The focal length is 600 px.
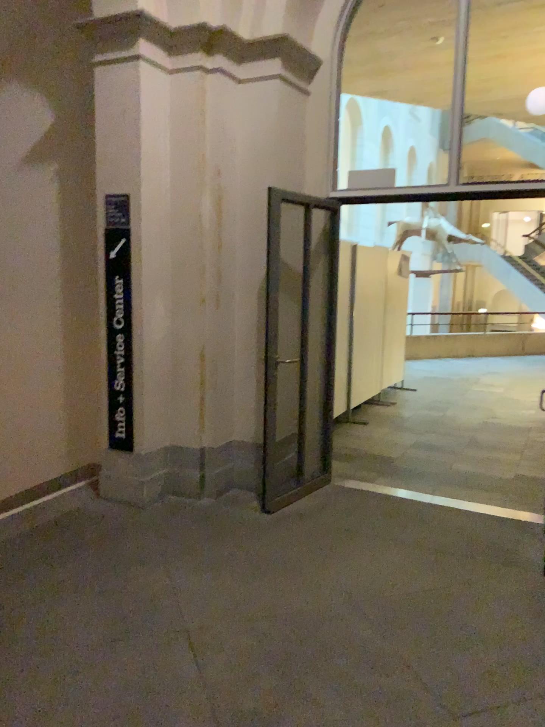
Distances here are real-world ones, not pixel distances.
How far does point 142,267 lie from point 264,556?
2.05m

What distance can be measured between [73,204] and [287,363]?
2.00 meters

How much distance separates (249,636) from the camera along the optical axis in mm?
2680

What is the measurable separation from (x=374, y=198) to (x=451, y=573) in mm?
2584

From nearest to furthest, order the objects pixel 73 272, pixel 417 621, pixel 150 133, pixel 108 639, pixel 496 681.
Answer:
pixel 496 681
pixel 108 639
pixel 417 621
pixel 150 133
pixel 73 272

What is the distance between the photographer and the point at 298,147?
4.33 metres

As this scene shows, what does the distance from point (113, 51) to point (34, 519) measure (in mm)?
2987

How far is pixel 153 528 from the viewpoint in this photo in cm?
377

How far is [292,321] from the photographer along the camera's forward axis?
4551 mm

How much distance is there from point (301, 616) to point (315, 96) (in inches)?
135

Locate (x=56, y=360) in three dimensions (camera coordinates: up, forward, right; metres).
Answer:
(0.01, 4.58, -1.64)

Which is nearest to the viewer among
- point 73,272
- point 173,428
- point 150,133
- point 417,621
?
point 417,621

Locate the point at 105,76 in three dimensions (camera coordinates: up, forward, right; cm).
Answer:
(180, 382, -107)

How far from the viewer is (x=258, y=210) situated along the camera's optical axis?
169 inches

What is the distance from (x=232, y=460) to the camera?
4.41 metres

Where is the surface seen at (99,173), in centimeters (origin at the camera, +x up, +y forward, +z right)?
(121, 390, -112)

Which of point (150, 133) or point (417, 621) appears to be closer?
point (417, 621)

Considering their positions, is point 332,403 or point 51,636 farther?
point 332,403

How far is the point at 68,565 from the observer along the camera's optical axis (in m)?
3.27

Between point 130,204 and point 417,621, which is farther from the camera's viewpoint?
point 130,204

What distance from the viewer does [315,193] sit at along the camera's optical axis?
444 cm

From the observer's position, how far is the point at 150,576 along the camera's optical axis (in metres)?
3.17

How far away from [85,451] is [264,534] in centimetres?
182
